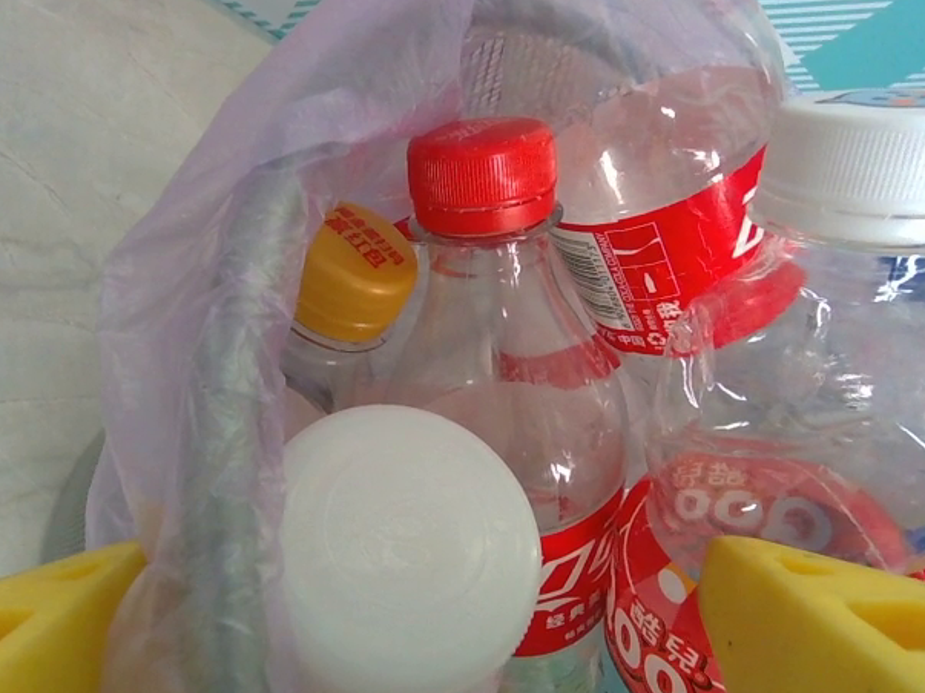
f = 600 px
Q: How far does the TCP still need to travel forward to reach the level of the bottle at (500, 357)?
a) 2 in
b) 4 in
A: a
Q: Say whether I should move up or down, in my camera's view, to point at the white cap at (413, 540).
a) down
b) up
A: b
